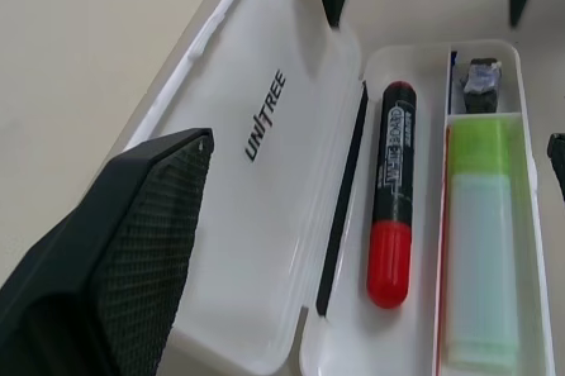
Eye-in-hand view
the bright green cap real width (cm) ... 2.7
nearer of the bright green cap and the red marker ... red marker
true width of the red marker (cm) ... 1.5
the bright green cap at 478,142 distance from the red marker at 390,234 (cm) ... 6.7
